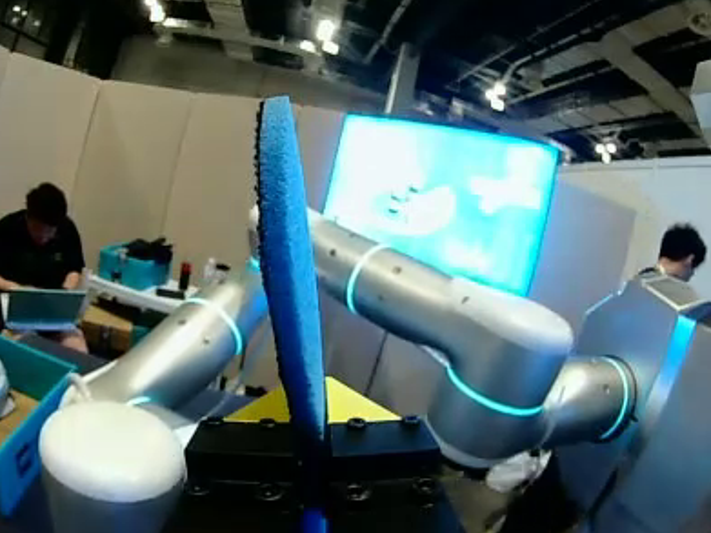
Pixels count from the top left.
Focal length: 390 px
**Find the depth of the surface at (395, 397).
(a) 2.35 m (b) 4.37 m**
(a)

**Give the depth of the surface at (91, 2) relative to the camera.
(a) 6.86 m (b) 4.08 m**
(b)

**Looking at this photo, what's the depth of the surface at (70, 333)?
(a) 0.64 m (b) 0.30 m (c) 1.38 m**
(c)

